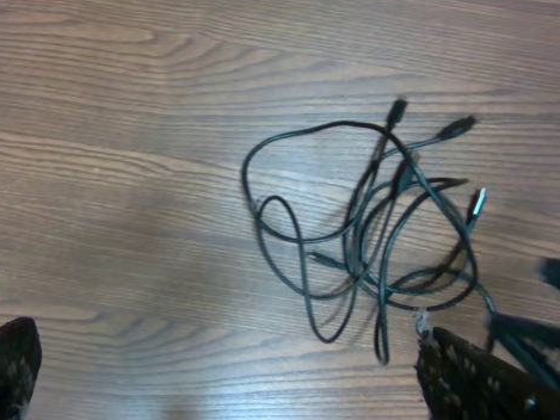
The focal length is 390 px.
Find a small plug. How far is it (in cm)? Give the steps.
Position in the image: (463, 123)
Edge pixels: (438, 138), (475, 119)
Apparent size = √((475 − 438)² + (138 − 119)²) = 42 px
True size ≈ 4.4 cm
Depth = focal length × true size ÷ apparent size = 390 × 4.4 ÷ 42 = 40.9 cm
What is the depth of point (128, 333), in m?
0.386
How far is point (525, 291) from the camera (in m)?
0.397
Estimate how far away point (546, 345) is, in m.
0.245
